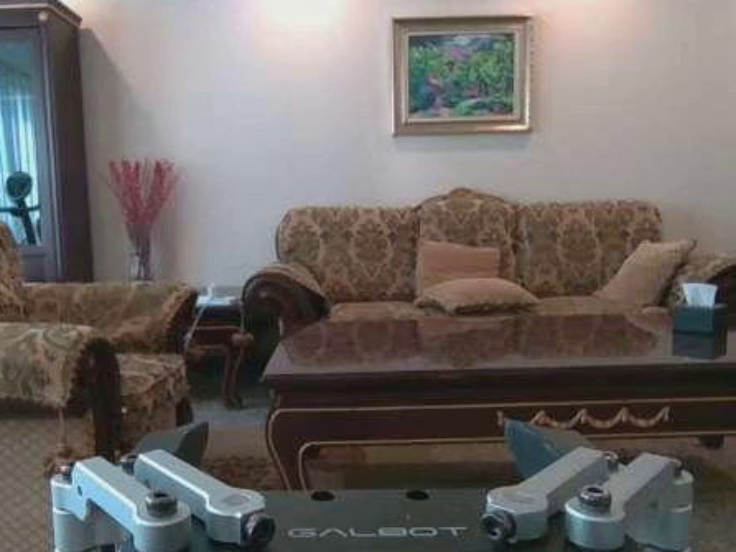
[request] distance from camera to pixel (86, 76)?
[reply] It's 3.7 m away.
[request] What's the distance from my viewpoint to pixel (181, 60)?
[reply] Somewhere near 3.7 m.
[request] How much farther off is pixel (562, 256) than pixel (611, 374)?
[reply] Pixel (562, 256) is farther by 1.8 m.
[request] Could you tell me how far apart pixel (218, 65) and pixel (694, 203) really are?
[reply] Approximately 2.9 m.
[request] What's the depth to pixel (195, 68)?
[reply] 3.7 m or so.
[request] From this vantage point, how far off is pixel (694, 203)?
[reply] Around 3.9 m.
